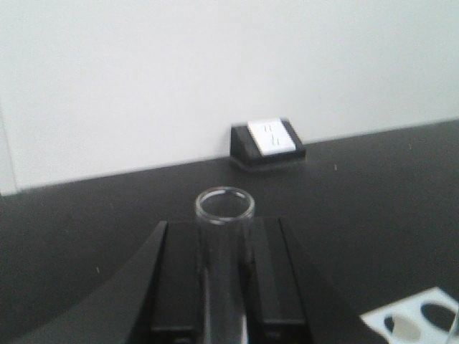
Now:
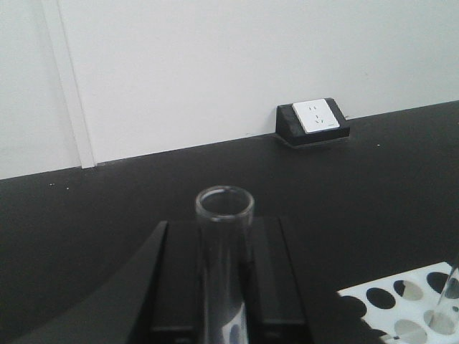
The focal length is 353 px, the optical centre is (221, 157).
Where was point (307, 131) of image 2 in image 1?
[263, 153]
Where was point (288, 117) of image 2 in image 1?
[243, 138]
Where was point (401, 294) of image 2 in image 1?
[391, 334]
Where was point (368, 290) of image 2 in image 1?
hidden
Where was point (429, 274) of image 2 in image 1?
[423, 306]
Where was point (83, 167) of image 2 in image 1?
[3, 194]
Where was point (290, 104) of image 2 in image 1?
[245, 124]
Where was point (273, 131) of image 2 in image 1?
[227, 153]
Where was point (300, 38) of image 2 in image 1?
[253, 56]
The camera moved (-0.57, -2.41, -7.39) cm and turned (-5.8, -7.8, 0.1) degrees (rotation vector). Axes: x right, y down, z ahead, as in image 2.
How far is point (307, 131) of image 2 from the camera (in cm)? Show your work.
In image 1: (263, 153)
Lens distortion: small
Without the rotation = (263, 153) rotated by (5.8, 7.8, -0.1) degrees = (313, 116)
Parallax in y = 116 − 131 = -15 px
Pixels from centre = 116 − 157 = -41 px
Depth = (focal length × move down − pixels from centre × move ahead) ÷ parallax = (353 × (-2.41) − (-41) × (-7.39)) ÷ (-15) = (-850.73 − 302.99) ÷ (-15) = -1153.72 ÷ (-15) = 76.9 cm
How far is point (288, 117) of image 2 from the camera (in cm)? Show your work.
In image 1: (243, 138)
Lens distortion: small
Without the rotation = (243, 138) rotated by (5.8, 7.8, -0.1) degrees = (292, 101)
Parallax in y = 101 − 117 = -16 px
Pixels from centre = 101 − 157 = -56 px
Depth = (focal length × move down − pixels from centre × move ahead) ÷ parallax = (353 × (-2.41) − (-56) × (-7.39)) ÷ (-16) = (-850.73 − 413.84) ÷ (-16) = -1264.57 ÷ (-16) = 79.0 cm
